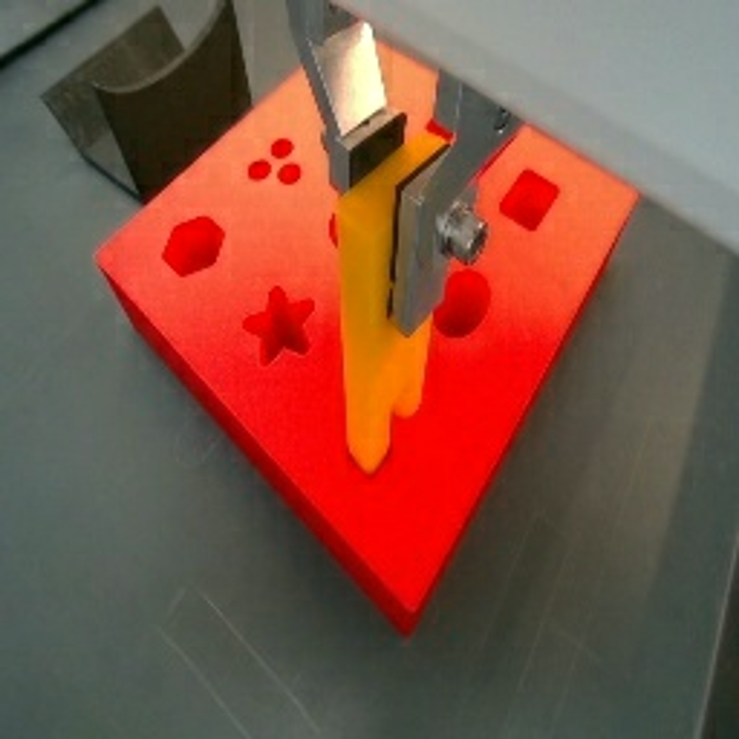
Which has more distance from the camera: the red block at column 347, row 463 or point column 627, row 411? point column 627, row 411
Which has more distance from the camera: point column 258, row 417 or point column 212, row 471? point column 212, row 471
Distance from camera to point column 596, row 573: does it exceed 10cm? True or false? true
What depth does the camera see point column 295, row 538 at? 23.8cm
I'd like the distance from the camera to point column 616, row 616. 21.7cm
